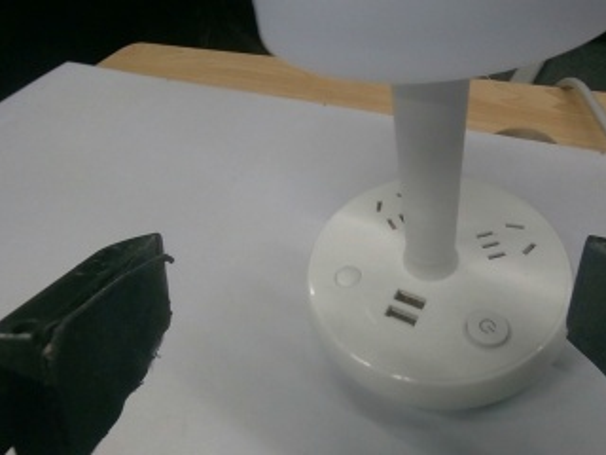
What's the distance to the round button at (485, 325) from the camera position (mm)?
about 160mm
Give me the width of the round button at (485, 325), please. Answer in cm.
about 1.5cm
